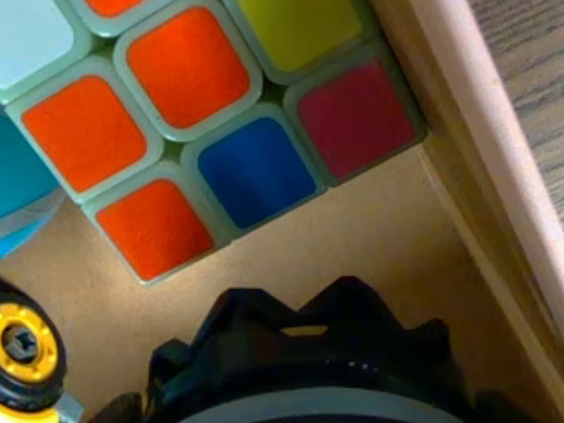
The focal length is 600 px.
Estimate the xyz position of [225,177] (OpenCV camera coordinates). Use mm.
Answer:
(-9, -5, 95)

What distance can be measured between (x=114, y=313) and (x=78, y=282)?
0.044 ft

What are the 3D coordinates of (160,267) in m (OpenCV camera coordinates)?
(-0.020, 0.009, 0.101)

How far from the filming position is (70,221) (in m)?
0.160

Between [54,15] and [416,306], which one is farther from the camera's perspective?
[416,306]

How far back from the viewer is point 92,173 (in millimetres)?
95

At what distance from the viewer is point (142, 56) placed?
0.288 feet

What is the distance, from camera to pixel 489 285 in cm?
16.6

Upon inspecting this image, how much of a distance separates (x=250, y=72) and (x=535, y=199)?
51 millimetres

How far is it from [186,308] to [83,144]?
86 mm

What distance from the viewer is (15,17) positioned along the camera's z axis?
8.6 centimetres

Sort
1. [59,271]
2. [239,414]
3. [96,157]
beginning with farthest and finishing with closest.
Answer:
[59,271] → [96,157] → [239,414]

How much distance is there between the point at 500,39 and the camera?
14.3 centimetres

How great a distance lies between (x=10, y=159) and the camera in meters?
0.105

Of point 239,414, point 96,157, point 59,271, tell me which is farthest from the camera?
point 59,271

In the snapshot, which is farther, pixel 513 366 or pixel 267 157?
pixel 513 366

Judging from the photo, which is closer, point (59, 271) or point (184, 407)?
point (184, 407)

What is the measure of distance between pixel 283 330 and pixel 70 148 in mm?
43

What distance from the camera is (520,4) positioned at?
0.457 ft

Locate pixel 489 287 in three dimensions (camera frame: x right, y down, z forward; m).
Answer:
(0.059, 0.022, 0.166)

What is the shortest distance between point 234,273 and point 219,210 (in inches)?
2.80

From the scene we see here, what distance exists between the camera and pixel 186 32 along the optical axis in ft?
0.283
